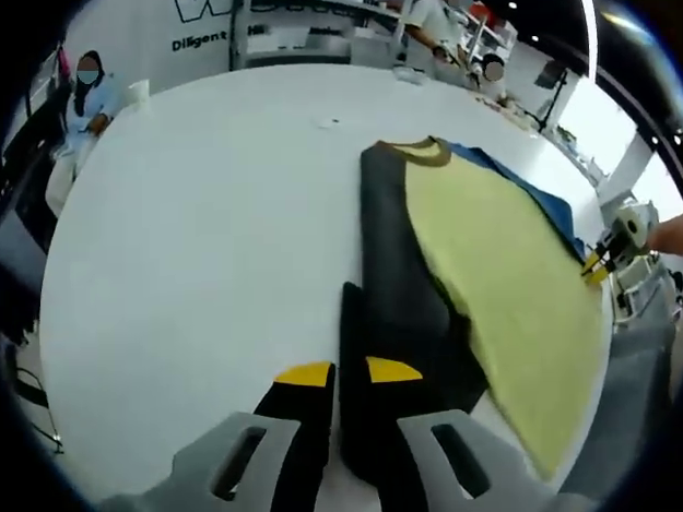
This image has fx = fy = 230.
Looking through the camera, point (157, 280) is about 14 cm away.
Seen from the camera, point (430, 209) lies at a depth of 23 cm.
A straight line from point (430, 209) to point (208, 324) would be 23 cm long.
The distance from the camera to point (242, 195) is 21 cm.
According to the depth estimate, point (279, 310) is 15 cm from the camera.
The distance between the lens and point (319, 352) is 14 cm.
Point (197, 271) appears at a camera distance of 16 cm.
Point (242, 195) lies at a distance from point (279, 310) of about 12 cm.
